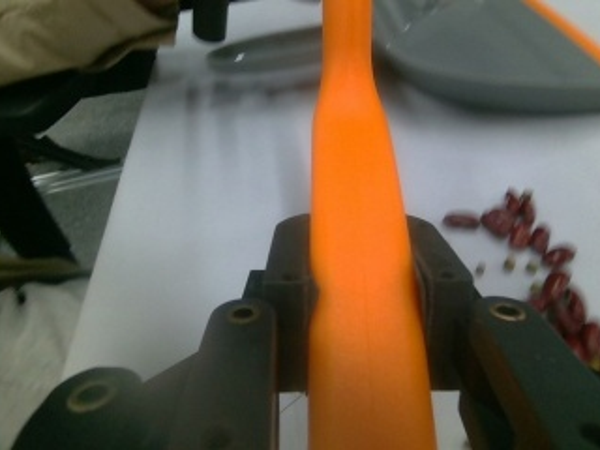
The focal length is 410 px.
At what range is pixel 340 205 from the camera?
0.090 m

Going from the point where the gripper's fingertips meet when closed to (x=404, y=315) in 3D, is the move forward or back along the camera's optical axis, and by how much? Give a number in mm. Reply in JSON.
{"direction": "back", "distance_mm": 36}

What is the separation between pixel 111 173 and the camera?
1.337 metres

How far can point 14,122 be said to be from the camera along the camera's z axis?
0.274 m

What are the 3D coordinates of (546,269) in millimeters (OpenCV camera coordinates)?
(106, 19, 171)

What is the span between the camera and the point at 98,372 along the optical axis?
2.45 inches

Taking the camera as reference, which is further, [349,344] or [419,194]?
[419,194]

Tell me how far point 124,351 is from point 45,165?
4.973 feet

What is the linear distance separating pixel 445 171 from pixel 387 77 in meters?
0.098

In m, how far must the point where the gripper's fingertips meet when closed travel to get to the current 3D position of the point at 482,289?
0.090

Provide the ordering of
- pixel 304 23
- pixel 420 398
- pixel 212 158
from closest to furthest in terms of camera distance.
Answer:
pixel 420 398 < pixel 212 158 < pixel 304 23

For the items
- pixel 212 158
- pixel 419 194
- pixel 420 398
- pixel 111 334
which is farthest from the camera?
pixel 212 158

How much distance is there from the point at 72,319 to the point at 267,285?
11.81 inches

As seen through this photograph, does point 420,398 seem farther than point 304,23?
No

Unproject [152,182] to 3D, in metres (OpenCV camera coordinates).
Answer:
(-0.089, -0.026, 0.250)

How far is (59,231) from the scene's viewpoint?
19.02 inches

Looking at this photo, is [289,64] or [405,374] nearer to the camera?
[405,374]

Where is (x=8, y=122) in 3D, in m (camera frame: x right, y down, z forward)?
(-0.192, -0.067, 0.274)

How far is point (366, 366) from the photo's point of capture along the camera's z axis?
7.1 centimetres

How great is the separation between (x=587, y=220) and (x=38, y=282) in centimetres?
44.0

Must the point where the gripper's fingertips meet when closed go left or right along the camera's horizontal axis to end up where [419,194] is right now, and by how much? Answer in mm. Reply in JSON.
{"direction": "right", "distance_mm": 49}

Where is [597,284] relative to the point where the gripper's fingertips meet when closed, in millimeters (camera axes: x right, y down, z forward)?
(110, 18, 51)

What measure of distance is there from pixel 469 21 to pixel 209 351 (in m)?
0.334

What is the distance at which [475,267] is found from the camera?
17.8 centimetres

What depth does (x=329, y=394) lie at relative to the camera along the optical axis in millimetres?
70

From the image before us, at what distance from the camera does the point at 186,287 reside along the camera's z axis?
0.646ft

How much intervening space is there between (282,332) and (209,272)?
12.9 centimetres
